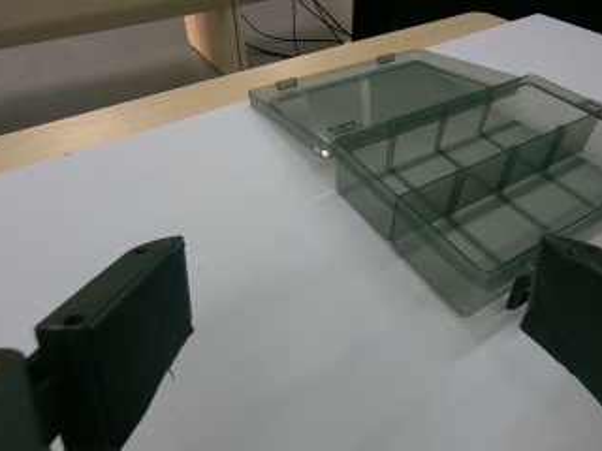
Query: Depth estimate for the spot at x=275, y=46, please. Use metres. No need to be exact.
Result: 2.08 metres
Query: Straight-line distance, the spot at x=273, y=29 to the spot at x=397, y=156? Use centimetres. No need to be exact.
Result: 218 centimetres
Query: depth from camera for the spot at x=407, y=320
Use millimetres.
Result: 215 millimetres
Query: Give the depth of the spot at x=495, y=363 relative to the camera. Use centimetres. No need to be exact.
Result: 20 centimetres
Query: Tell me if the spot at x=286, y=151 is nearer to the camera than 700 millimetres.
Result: yes
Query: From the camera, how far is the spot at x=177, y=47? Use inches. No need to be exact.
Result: 83 inches
